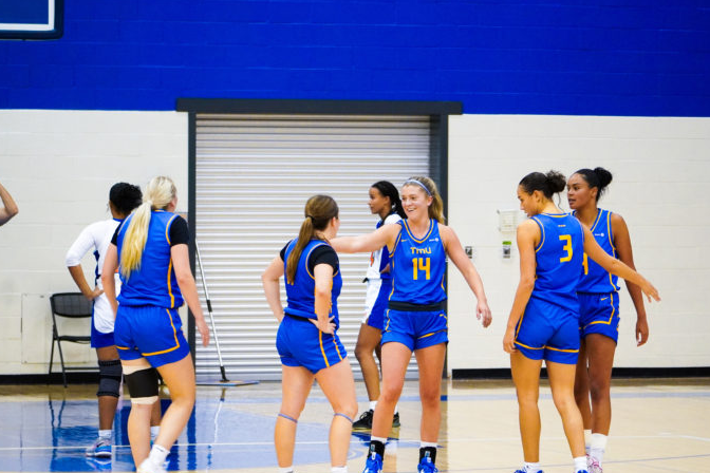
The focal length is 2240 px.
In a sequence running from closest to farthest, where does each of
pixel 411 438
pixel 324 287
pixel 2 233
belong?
pixel 324 287
pixel 411 438
pixel 2 233

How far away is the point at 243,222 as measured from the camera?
2639cm

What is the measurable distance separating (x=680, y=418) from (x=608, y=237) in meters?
6.59

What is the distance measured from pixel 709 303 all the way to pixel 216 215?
6232 millimetres

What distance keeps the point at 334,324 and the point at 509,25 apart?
15.6m

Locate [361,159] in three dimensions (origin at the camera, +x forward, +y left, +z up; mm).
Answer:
(26799, -82, 918)

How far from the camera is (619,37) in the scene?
27.2 metres

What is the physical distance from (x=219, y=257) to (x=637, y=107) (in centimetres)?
546

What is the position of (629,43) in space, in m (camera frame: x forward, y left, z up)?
(27.27, -3.35, 2.35)

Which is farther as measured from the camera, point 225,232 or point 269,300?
point 225,232

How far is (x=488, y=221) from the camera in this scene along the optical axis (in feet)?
87.7

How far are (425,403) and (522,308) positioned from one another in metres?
1.03

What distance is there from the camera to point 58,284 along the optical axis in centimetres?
2509

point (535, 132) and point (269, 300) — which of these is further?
point (535, 132)

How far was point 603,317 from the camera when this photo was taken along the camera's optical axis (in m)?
13.0

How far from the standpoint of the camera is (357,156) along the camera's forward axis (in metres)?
26.8

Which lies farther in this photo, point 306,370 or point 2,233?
point 2,233

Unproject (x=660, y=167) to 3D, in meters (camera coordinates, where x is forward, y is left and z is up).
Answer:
(27.34, -3.74, 0.85)

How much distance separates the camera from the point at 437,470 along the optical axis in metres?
13.8

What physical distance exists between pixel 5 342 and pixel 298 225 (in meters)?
3.96

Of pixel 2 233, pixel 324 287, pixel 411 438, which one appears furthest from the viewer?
pixel 2 233

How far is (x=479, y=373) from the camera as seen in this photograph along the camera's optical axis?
87.8 feet

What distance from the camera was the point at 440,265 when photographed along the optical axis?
12.5m
